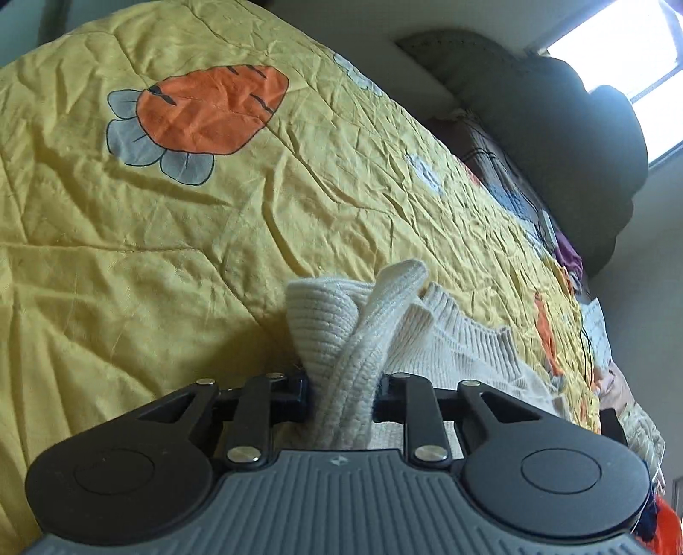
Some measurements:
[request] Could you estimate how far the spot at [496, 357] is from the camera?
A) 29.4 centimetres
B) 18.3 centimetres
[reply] A
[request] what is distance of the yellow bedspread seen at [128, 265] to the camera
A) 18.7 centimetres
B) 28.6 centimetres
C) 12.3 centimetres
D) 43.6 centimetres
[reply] C
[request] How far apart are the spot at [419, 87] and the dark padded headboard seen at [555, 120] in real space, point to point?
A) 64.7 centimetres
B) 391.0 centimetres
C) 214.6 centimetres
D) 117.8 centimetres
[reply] A
